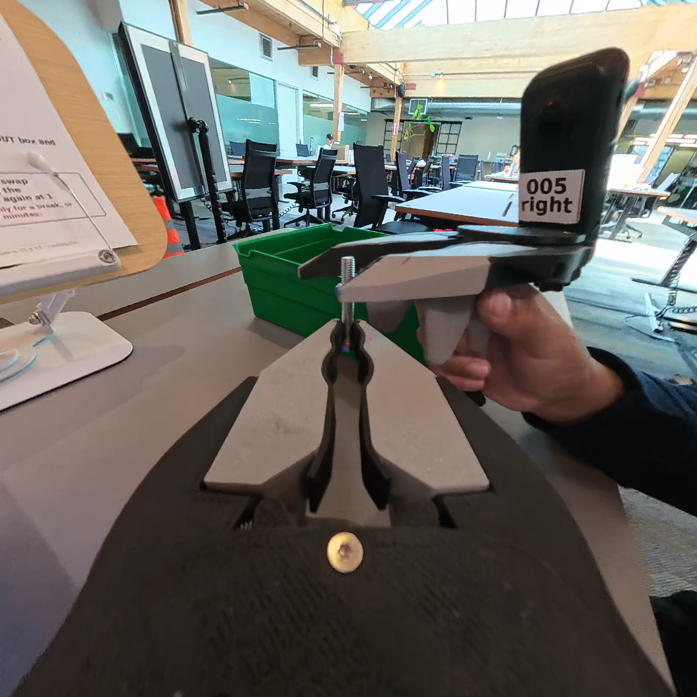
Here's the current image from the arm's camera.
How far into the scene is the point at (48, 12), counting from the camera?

~424.5 cm

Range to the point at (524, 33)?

~494.0 cm

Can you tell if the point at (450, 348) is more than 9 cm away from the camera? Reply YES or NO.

YES

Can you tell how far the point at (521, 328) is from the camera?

~16.7 cm

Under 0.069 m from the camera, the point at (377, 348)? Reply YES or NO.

NO

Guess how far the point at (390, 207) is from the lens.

~460.7 cm

